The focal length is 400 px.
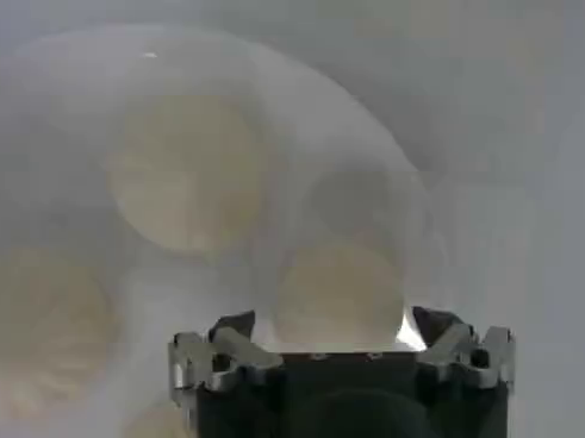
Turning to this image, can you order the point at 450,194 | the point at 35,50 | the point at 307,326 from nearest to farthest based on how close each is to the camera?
the point at 35,50, the point at 307,326, the point at 450,194

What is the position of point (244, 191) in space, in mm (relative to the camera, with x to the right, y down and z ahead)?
(-27, -16, 231)

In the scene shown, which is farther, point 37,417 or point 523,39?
point 523,39

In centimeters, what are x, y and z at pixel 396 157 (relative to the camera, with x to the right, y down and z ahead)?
(6.3, -3.7, 23.8)

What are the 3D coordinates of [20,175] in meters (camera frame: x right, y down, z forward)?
(-0.132, -0.021, 0.200)

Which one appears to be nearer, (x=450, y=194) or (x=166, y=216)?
(x=166, y=216)

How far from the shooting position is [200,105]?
0.718 ft

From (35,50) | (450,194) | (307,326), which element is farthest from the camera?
(450,194)

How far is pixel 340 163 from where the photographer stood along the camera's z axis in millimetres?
238

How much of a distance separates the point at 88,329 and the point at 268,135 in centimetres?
14.4

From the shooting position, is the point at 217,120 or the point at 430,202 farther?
the point at 430,202

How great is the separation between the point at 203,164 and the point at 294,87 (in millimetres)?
68

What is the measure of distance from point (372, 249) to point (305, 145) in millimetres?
77

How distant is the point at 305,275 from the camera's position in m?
0.241

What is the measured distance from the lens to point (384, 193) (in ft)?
0.796

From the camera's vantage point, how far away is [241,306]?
235 millimetres

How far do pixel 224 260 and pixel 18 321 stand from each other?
0.349 feet

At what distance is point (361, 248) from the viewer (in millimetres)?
247

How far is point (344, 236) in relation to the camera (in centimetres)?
24.5

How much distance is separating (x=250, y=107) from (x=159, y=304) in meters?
0.121

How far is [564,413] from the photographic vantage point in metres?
0.310

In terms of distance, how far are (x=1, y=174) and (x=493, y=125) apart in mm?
306

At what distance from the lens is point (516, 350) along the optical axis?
0.297 meters
